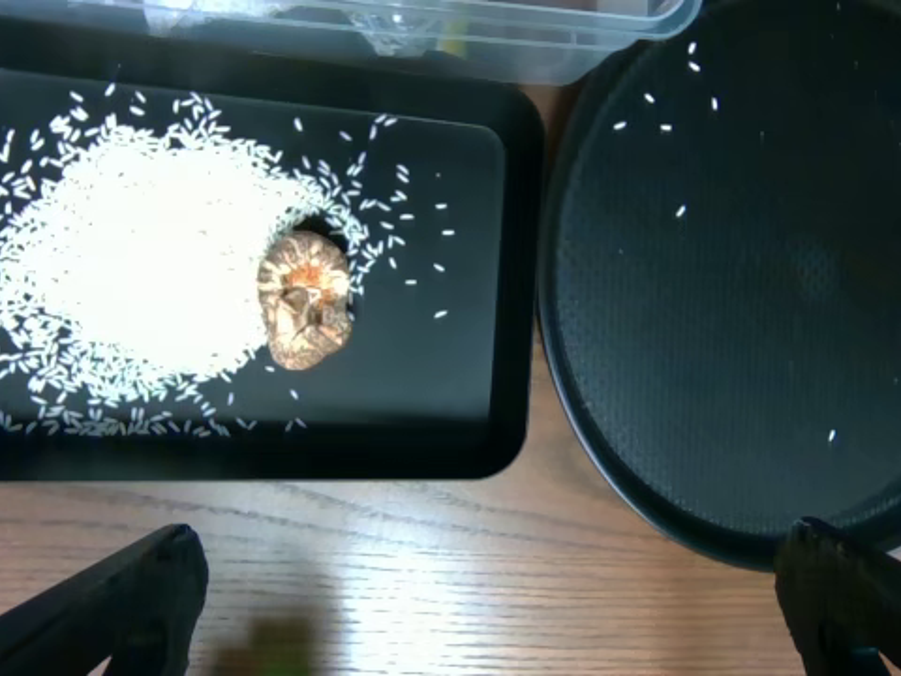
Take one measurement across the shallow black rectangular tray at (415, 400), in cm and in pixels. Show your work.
Real size: about 19.4 cm
Edges: (214, 47), (214, 477)
Size in the image = 477 - 47 = 430 px
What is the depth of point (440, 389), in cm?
32.5
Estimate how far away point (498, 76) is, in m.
0.276
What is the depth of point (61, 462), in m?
0.278
